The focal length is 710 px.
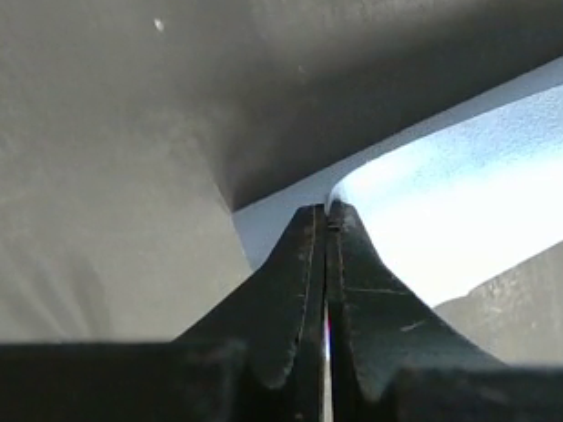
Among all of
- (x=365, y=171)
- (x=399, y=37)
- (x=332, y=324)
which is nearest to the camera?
(x=332, y=324)

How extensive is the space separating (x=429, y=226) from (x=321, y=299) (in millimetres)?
75

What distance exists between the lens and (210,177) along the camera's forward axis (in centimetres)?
18.2

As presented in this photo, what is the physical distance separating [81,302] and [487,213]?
4.23 inches

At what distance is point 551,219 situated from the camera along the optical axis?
0.659 ft

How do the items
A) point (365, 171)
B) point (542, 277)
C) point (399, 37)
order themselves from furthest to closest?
point (542, 277)
point (399, 37)
point (365, 171)

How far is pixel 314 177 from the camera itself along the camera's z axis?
0.186m

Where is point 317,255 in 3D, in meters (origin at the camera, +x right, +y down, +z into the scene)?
(0.006, 0.007, 0.115)

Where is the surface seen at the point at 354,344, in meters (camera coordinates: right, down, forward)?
(0.008, 0.015, 0.080)

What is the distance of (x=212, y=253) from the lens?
195 mm

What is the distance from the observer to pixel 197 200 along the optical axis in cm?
18.5

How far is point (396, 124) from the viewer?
189 millimetres

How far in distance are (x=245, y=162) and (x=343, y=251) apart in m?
0.073

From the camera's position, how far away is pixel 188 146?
0.175 meters

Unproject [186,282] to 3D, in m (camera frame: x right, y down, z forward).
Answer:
(-0.025, 0.019, 0.198)

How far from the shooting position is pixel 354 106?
182mm

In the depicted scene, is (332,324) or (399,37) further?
(399,37)

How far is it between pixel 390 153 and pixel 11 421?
127 mm

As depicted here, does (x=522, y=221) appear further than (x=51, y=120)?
Yes

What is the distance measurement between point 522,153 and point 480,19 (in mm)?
40

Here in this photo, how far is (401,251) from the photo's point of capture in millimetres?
173

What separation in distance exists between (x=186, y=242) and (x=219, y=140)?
1.21 inches

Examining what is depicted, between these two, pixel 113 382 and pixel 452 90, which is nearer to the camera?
pixel 113 382
